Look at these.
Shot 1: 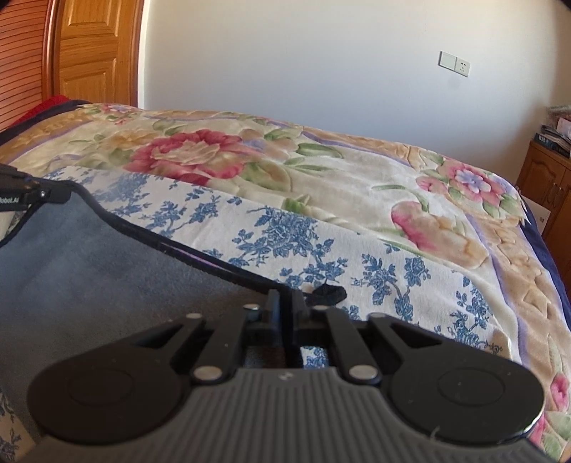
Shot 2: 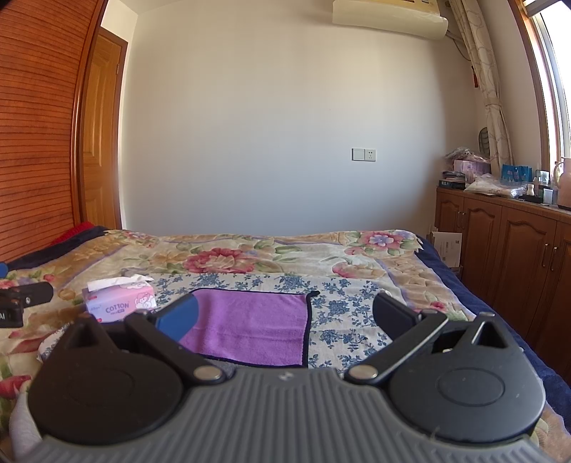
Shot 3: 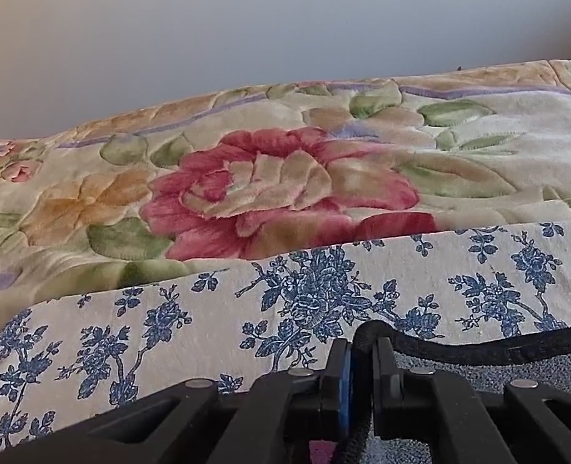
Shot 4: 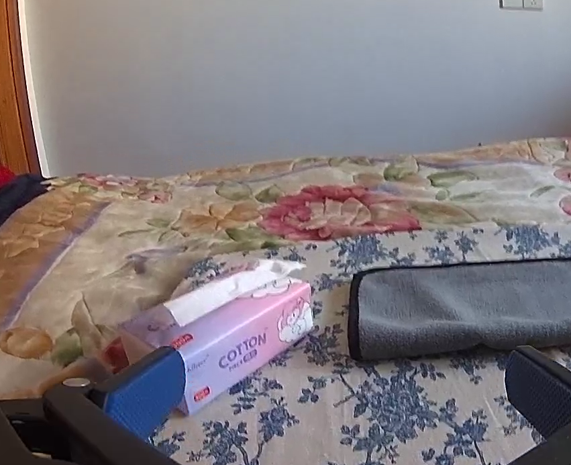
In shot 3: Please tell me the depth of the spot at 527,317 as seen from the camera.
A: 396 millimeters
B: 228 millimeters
B
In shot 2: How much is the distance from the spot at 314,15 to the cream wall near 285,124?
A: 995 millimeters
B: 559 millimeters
A
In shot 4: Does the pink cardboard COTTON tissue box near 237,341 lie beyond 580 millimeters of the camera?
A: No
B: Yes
A
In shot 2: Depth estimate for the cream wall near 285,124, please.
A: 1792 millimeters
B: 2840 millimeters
A
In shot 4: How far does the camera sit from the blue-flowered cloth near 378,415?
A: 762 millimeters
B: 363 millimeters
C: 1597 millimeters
B
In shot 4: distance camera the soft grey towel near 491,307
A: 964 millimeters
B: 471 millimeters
B
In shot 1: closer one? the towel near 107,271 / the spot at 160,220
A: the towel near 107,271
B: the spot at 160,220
A
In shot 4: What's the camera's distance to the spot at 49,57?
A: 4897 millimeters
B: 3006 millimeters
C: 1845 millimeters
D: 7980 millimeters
C
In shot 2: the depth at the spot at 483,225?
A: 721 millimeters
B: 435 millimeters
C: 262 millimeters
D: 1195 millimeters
D
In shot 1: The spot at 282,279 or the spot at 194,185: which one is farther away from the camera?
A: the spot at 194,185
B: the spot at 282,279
A
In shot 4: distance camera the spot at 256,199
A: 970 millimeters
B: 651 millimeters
A
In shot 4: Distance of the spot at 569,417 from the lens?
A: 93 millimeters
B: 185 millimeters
A
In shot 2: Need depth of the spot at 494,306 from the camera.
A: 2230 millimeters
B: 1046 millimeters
B
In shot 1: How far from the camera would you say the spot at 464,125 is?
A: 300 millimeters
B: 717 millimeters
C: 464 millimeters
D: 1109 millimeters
D
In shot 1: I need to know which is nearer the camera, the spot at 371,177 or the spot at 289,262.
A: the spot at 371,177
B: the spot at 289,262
B
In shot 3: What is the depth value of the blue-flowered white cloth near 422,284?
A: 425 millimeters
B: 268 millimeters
B
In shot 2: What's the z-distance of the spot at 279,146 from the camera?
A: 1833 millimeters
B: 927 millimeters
A
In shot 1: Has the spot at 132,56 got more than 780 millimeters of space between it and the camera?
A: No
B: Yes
B
